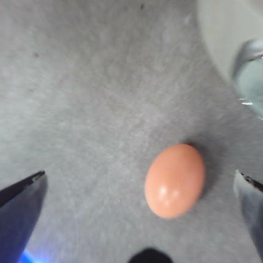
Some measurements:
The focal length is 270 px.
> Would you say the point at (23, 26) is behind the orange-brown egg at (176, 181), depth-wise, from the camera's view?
yes
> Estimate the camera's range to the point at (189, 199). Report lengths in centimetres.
roughly 20.4 cm
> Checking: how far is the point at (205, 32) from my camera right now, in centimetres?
roughly 19.3 cm
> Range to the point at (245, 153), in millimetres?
roughly 225 mm
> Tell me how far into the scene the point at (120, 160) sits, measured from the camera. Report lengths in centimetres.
roughly 25.4 cm
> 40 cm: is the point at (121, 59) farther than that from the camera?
no
